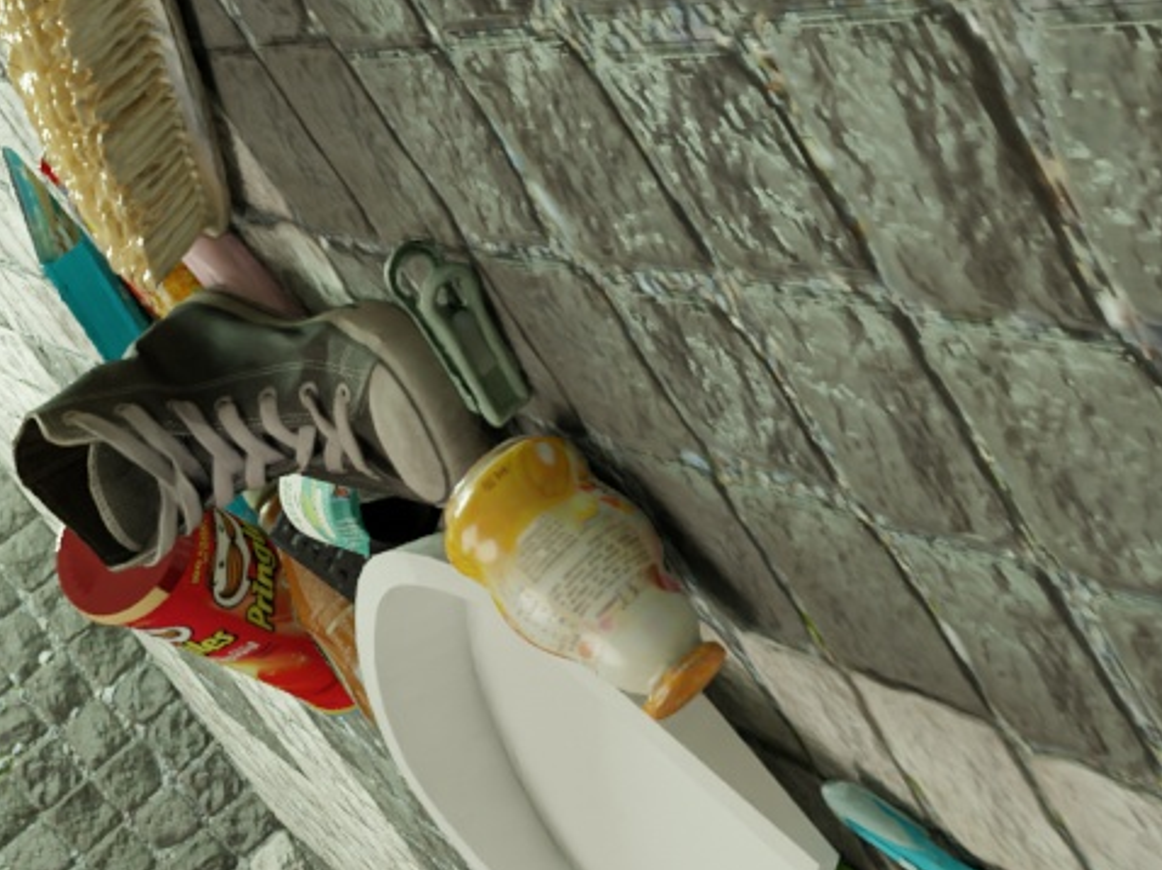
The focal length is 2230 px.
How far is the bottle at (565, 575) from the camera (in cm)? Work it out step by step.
Edges: (472, 465), (701, 693)
Actual size across the line of sight: about 11.5 cm
Size in pixels = sqrt((701 - 472)^2 + (693 - 465)^2) = 323 px
Distance from the camera = focal length * actual size / size in pixels = 2230 * 11.5 / 323 = 79.4 cm
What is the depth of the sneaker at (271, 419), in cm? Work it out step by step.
Edges: (15, 473), (457, 386)
Actual size across the line of sight: about 18.7 cm
Size in pixels = sqrt((457 - 15)^2 + (473 - 386)^2) = 450 px
Distance from the camera = focal length * actual size / size in pixels = 2230 * 18.7 / 450 = 92.7 cm
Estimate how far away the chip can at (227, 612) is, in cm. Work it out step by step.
Edges: (59, 534), (355, 651)
Actual size across the line of sight: about 17.5 cm
Size in pixels = sqrt((355 - 59)^2 + (651 - 534)^2) = 318 px
Distance from the camera = focal length * actual size / size in pixels = 2230 * 17.5 / 318 = 122.7 cm
